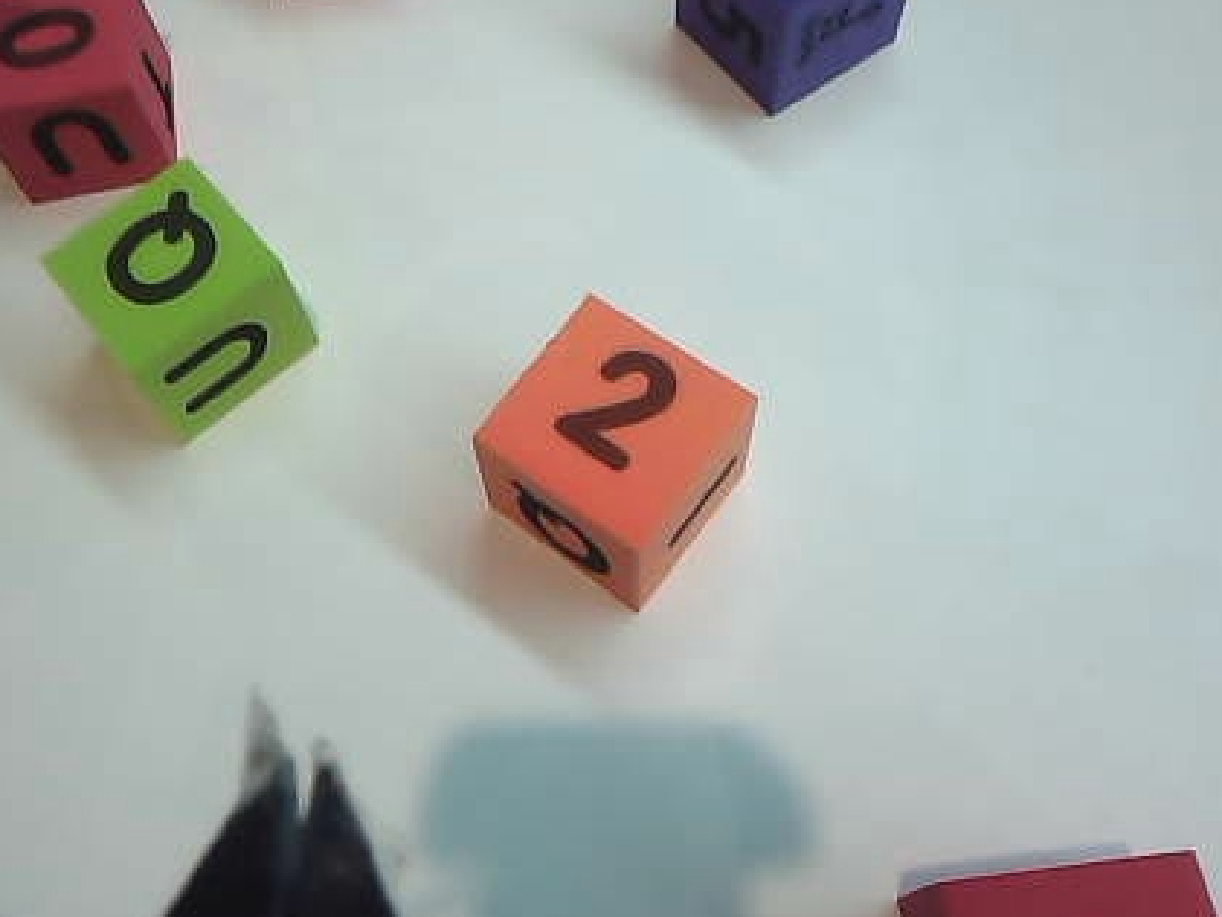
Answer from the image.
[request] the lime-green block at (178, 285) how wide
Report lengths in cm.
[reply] 5.1 cm
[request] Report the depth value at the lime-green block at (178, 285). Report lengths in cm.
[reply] 36.2 cm
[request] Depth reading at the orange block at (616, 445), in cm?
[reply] 32.1 cm
